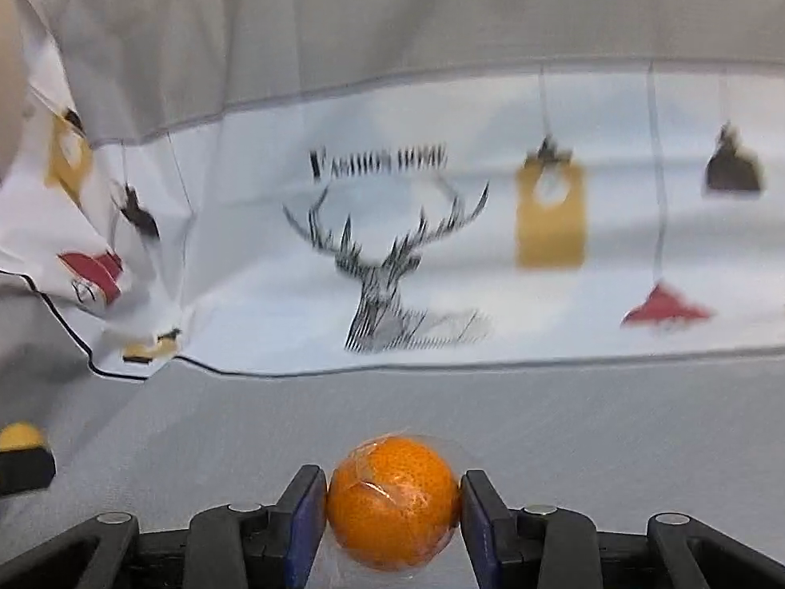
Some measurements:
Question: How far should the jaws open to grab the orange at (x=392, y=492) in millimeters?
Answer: 32 millimetres

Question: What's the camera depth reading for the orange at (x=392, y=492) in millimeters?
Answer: 133 millimetres

